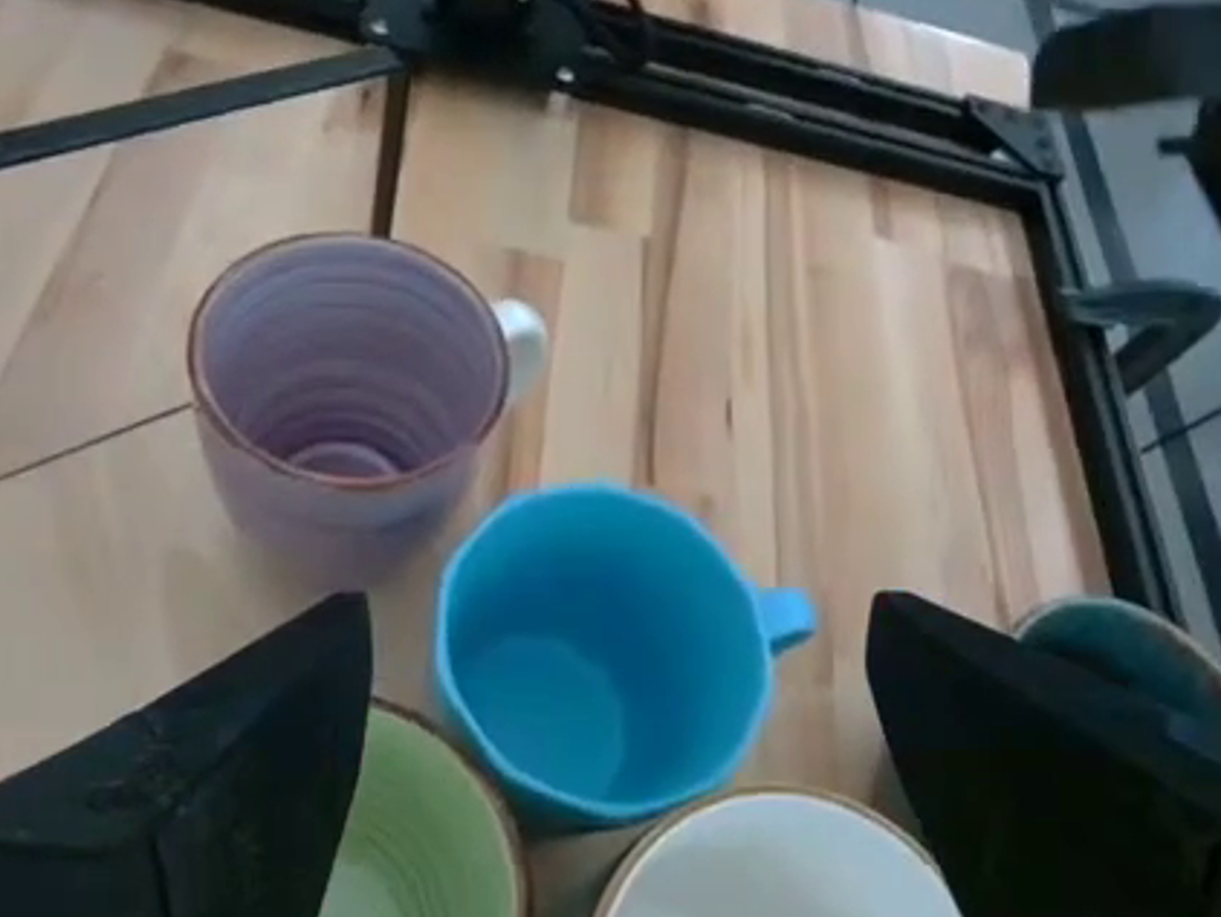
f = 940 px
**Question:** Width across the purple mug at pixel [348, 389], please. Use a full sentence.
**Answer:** Side to side, the width of the purple mug at pixel [348, 389] is about 0.090 m.

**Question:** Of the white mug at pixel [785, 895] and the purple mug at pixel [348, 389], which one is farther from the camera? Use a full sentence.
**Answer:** Between the white mug at pixel [785, 895] and the purple mug at pixel [348, 389], the one that lies farther from the camera is the purple mug.

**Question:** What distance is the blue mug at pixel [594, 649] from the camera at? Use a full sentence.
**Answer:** In camera coordinates, the blue mug at pixel [594, 649] has a depth of 0.324 m.

